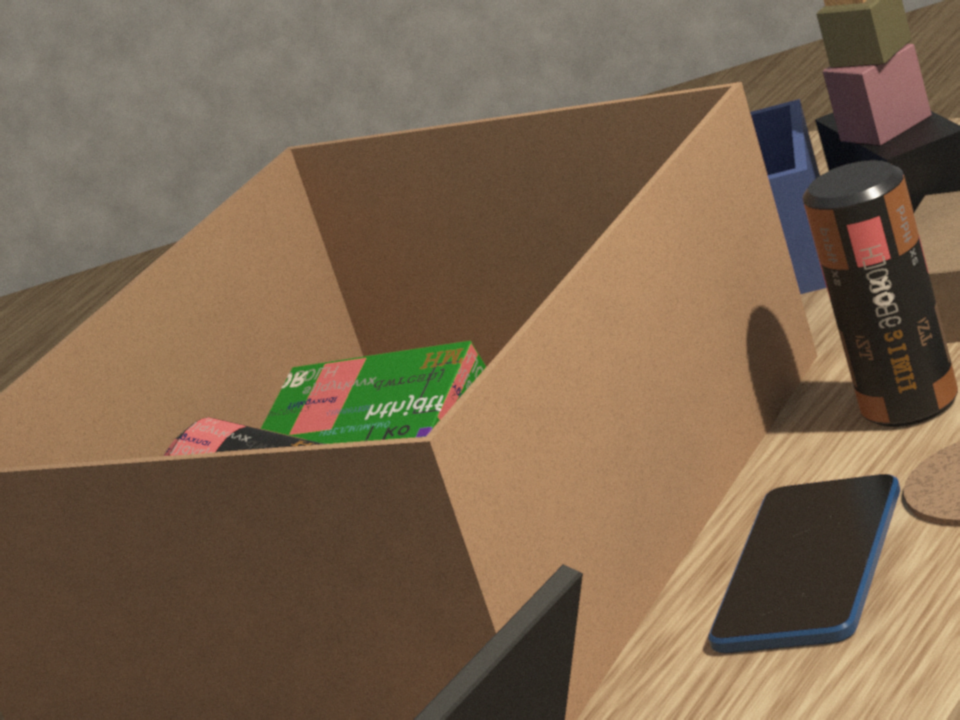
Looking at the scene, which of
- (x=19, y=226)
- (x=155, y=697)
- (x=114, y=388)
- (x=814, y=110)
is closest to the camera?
(x=155, y=697)

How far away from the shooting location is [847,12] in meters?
1.52

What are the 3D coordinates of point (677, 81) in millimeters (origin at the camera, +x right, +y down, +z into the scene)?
(328, -462, 4279)

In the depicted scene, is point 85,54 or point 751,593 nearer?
point 751,593

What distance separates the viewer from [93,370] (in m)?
1.38

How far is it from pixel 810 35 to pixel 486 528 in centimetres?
323.6

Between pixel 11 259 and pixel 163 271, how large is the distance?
9.680ft

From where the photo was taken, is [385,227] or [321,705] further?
[385,227]

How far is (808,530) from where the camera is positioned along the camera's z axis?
1.27 m

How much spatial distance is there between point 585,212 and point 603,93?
2.82 meters

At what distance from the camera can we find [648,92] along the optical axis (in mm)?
4282

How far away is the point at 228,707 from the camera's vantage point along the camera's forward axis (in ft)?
4.02

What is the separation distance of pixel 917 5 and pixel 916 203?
9.217ft

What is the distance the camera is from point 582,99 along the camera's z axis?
4280 mm

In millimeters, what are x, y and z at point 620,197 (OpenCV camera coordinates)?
(80, -93, 1473)

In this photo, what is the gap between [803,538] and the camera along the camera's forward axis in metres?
1.26

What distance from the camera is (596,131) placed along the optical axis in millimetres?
1459
